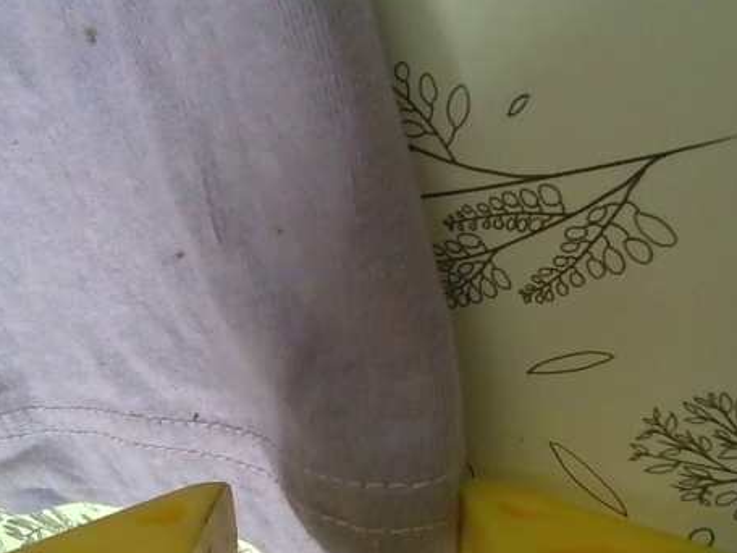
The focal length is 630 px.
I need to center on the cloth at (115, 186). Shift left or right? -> left
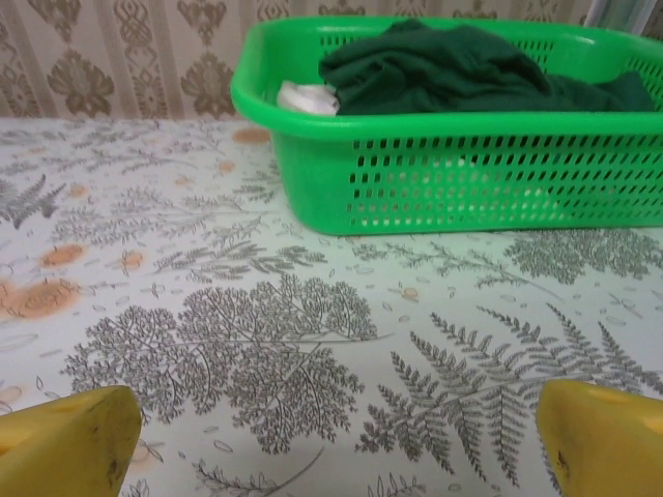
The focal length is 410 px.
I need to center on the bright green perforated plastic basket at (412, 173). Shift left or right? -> right
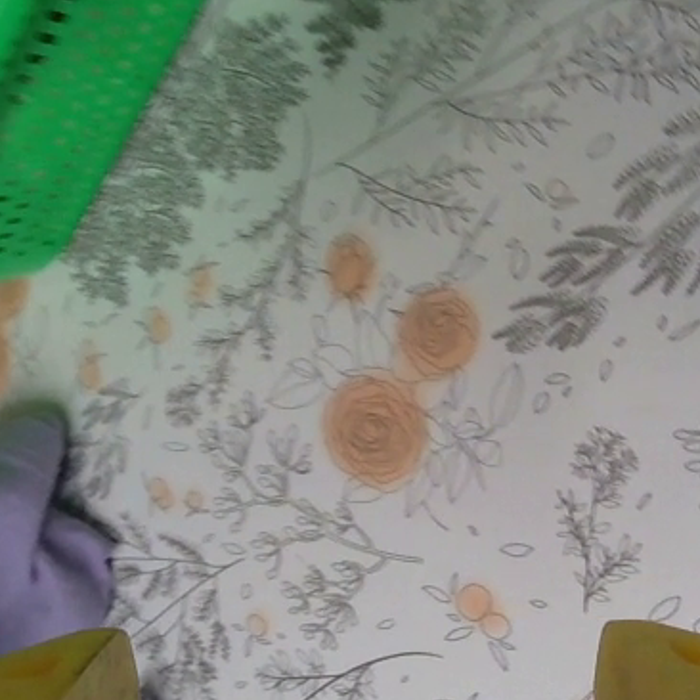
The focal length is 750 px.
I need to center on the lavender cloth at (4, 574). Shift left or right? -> left
